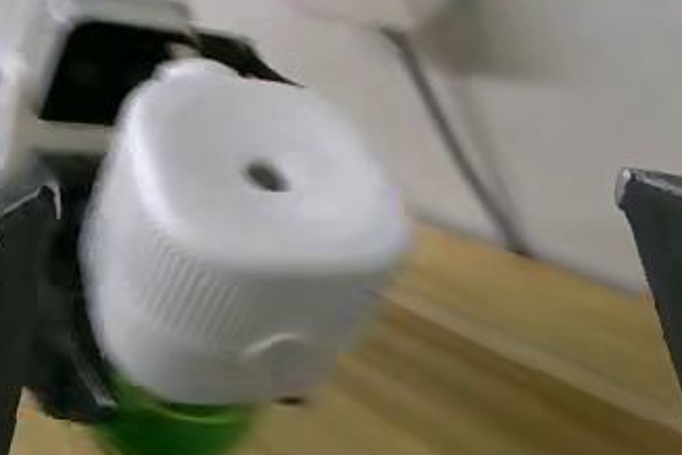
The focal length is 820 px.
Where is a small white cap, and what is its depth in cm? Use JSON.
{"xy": [245, 238], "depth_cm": 11.3}
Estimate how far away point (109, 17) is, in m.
0.221
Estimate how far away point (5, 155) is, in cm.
24.3
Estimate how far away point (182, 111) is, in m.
0.128
